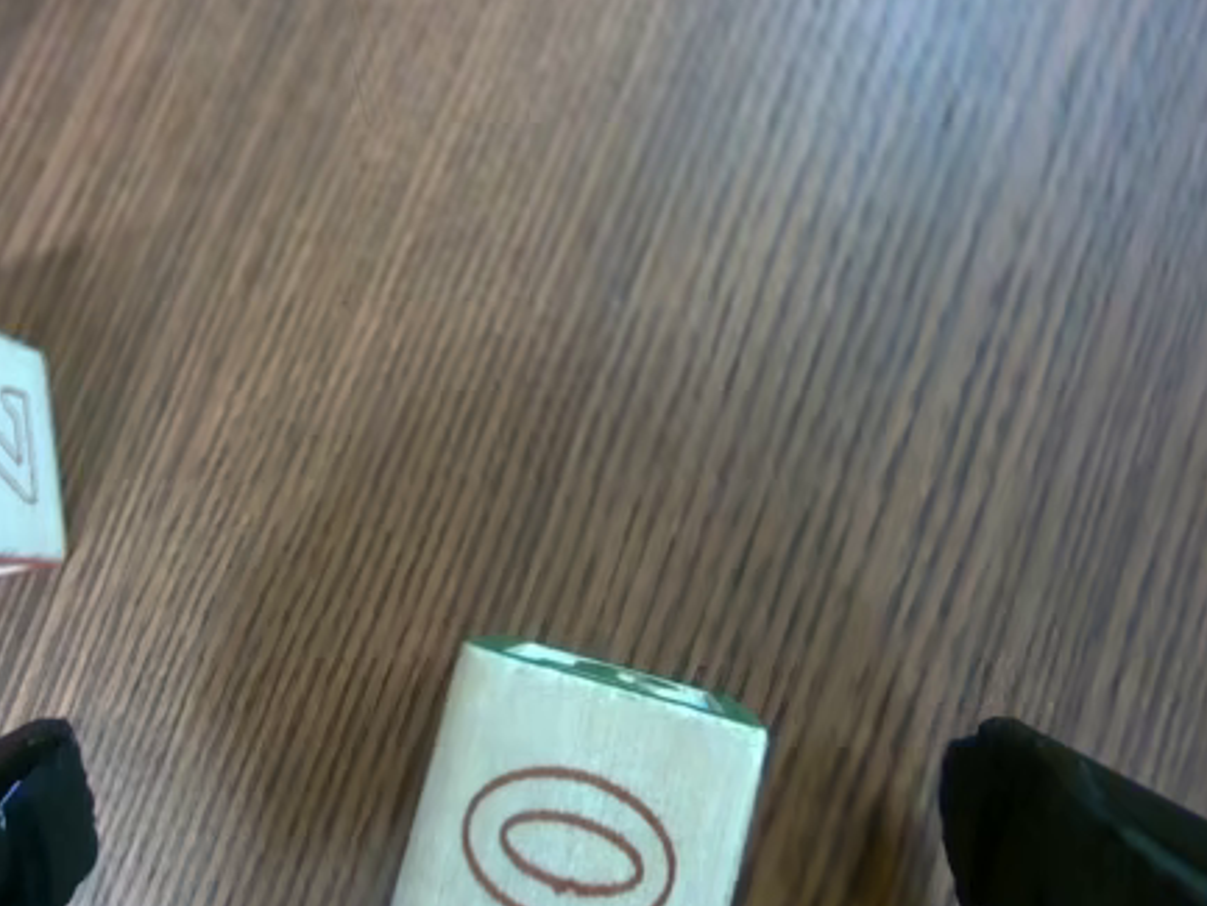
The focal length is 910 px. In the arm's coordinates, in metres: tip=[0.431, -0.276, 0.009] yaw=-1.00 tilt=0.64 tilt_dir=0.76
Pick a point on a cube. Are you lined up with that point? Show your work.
Cube: at (589, 795)
Going straight down, the gripper lands at: (523, 768)
Error right in the image ≈ 0.008 m
Error up in the image ≈ 0.000 m
Image right, in the arm's axes = (cos(yaw), sin(yaw)) = (cos(-1.00), sin(-1.00)) = (0.540, -0.841)
Image up, in the arm's axes = (-sin(yaw), cos(yaw)) = (0.841, 0.540)
Move = error right * image right + error up * image up = 0.008 * (0.540, -0.841) + 0.000 * (0.841, 0.540) = (0.004, -0.007) m
New position = tip + move = (0.431, -0.276) + (0.004, -0.007) = (0.435, -0.283) m
Distance to move = sqrt(0.004^2 + (-0.007)^2) = 0.008 m
Lined up (within 0.02 m)? 0.008 < 0.02, so yes
